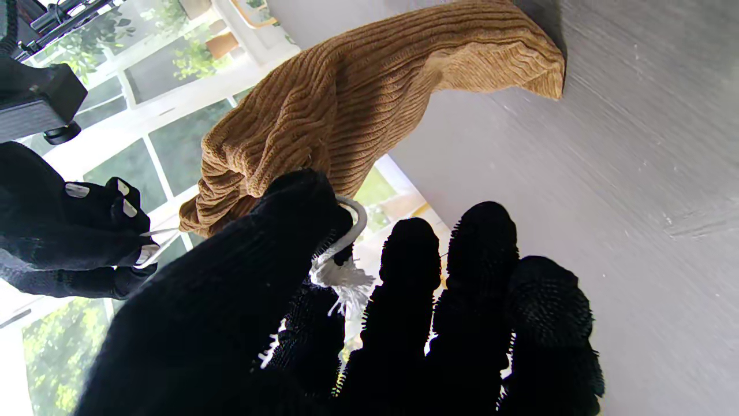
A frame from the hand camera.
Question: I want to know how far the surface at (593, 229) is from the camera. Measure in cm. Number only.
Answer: 23.4

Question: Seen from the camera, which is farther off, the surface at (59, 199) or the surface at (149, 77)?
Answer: surface at (149, 77)

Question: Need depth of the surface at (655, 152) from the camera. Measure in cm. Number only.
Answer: 15.9

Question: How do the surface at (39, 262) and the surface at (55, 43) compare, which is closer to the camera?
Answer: surface at (39, 262)

